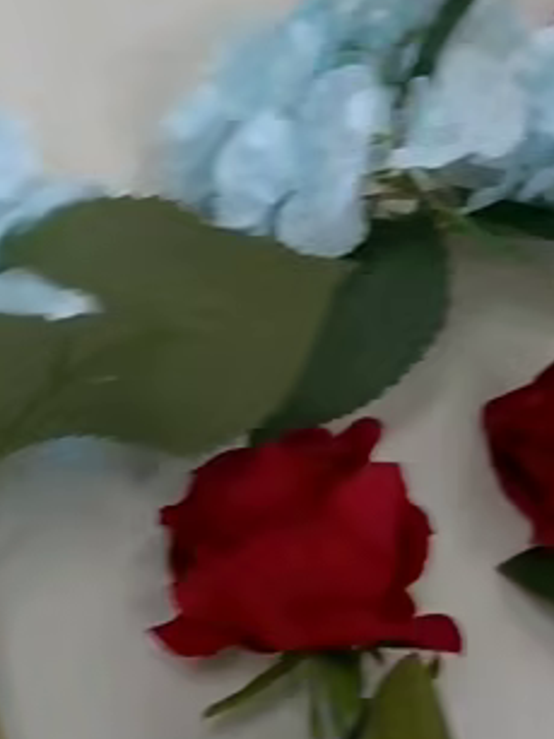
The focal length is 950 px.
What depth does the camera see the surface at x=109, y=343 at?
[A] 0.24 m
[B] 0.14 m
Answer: [A]
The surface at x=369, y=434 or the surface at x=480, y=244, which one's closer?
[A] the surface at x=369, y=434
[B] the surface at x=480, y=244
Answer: [A]
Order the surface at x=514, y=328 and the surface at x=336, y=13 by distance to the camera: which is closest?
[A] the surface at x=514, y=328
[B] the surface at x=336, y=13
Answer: [B]
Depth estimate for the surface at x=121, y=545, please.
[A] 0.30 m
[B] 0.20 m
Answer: [A]
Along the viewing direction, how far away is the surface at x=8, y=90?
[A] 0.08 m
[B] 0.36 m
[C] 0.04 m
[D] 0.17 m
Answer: [B]
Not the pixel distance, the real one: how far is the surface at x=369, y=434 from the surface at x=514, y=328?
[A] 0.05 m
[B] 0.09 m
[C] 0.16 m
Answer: [C]
